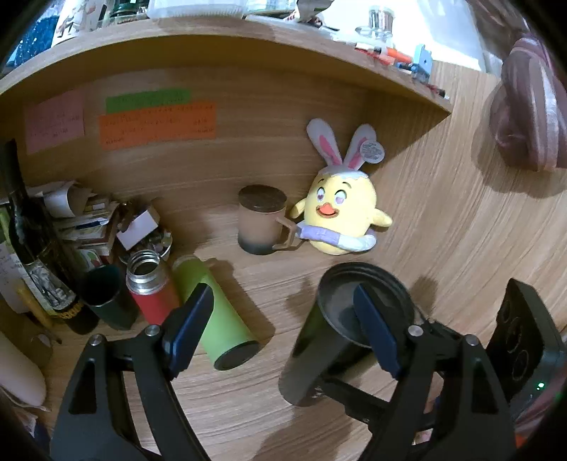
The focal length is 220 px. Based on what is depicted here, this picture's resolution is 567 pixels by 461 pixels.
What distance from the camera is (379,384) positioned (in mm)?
239

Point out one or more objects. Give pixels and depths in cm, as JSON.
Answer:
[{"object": "cup", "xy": [319, 351], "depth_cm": 11.5}]

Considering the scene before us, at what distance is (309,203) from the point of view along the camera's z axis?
45.3cm

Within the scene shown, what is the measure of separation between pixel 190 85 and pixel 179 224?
0.271 metres

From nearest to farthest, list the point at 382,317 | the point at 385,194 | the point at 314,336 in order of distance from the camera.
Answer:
1. the point at 382,317
2. the point at 314,336
3. the point at 385,194

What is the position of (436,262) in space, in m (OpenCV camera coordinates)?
(0.287, 0.061, 0.331)

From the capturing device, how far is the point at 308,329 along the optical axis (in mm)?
125

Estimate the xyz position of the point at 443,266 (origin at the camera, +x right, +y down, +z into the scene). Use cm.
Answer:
(29.5, 6.7, 31.7)

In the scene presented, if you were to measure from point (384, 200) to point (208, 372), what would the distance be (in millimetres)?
453

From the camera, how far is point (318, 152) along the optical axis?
1.459 ft

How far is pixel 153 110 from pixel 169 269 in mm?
253

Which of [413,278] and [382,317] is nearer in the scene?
[382,317]

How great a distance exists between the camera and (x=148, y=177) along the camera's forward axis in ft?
1.076

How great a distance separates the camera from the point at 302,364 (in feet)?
0.454

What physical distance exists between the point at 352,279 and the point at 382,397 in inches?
9.67

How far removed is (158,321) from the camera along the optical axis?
0.769 feet

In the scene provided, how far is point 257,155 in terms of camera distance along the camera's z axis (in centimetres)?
40.7

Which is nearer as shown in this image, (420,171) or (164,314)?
(164,314)
